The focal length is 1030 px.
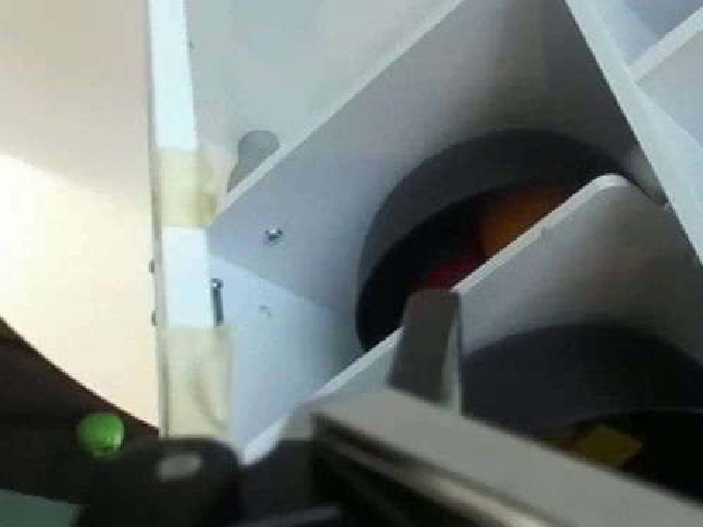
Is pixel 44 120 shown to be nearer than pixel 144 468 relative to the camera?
No

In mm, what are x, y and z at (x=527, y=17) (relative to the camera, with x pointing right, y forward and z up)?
(79, 454, 111)

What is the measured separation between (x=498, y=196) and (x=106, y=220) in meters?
0.258

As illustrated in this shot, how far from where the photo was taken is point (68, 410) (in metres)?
2.119

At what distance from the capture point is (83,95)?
0.570 m

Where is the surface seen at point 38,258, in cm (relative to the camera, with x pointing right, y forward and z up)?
(-18.0, 65.7, 0.5)

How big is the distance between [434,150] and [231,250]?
11.3 cm

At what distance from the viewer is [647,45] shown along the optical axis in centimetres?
43.8

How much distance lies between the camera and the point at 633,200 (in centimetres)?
37.3

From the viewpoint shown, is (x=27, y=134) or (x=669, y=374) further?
(x=27, y=134)

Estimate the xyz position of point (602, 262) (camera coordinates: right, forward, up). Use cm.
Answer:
(9.7, 39.1, 0.0)

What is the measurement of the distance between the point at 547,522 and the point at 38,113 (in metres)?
0.527

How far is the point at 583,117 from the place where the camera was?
0.503 meters

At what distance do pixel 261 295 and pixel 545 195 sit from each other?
157 mm

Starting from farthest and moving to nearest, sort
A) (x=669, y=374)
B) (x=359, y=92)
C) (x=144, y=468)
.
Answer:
(x=359, y=92) → (x=669, y=374) → (x=144, y=468)

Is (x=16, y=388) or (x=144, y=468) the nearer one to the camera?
(x=144, y=468)

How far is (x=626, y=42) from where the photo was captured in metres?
0.397

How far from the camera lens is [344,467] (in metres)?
0.113

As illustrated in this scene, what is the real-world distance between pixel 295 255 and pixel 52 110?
0.494 feet

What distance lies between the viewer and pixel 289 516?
11.0cm

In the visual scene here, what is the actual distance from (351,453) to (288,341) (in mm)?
425

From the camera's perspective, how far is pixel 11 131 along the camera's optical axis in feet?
1.913

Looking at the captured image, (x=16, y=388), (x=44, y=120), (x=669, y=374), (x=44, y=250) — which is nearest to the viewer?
(x=669, y=374)
